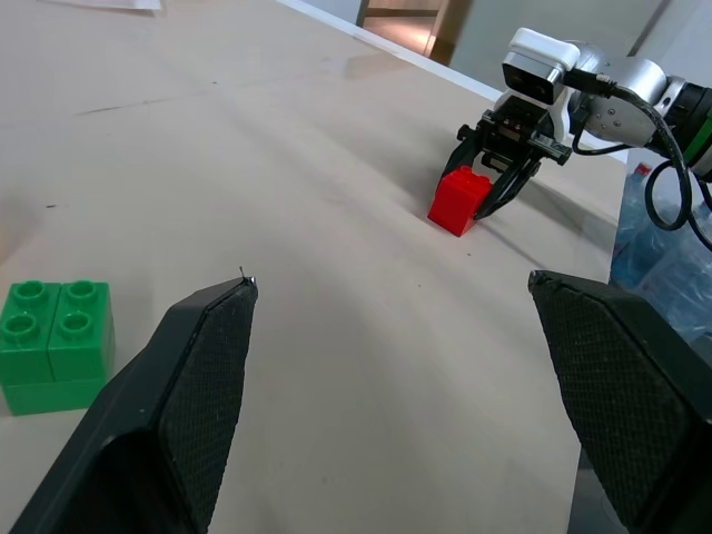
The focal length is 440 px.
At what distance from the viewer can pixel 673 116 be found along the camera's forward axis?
340mm

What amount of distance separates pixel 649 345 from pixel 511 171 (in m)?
0.307

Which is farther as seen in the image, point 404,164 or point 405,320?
point 404,164

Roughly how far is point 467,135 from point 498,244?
0.101 metres

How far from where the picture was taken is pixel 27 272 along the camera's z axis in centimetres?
21.0

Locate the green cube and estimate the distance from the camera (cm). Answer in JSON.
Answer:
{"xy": [53, 339], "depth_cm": 14.8}

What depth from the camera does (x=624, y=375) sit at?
0.068 metres

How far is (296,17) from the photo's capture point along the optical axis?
77.9 cm

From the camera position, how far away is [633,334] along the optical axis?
0.222ft

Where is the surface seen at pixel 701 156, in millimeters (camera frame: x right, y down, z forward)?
(272, -89, 340)

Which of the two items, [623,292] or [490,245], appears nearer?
[623,292]

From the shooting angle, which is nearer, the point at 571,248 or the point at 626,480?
the point at 626,480

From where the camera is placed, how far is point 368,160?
0.401 meters

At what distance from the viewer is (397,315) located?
0.850ft

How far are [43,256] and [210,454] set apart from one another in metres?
0.204

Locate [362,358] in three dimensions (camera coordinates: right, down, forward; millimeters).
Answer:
(3, 46, 226)

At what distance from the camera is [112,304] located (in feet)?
0.687

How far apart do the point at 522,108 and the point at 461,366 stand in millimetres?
216
